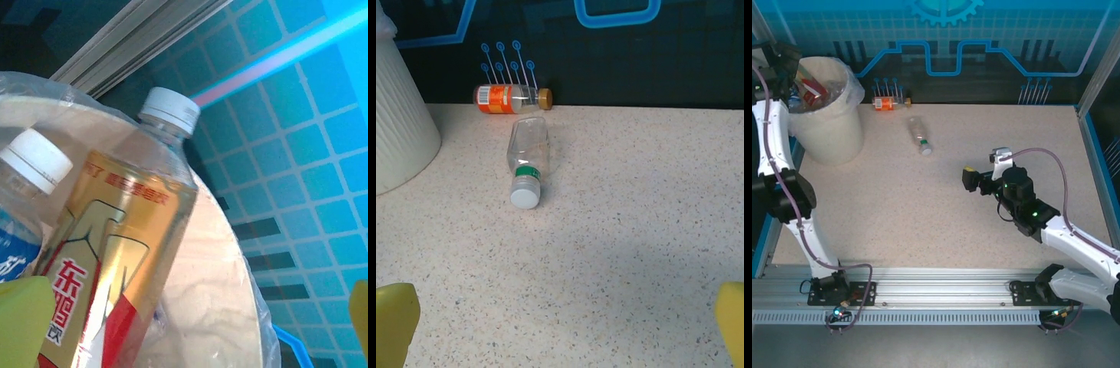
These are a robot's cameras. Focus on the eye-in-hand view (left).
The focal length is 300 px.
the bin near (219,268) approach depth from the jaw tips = 115 mm
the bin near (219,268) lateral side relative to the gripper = right
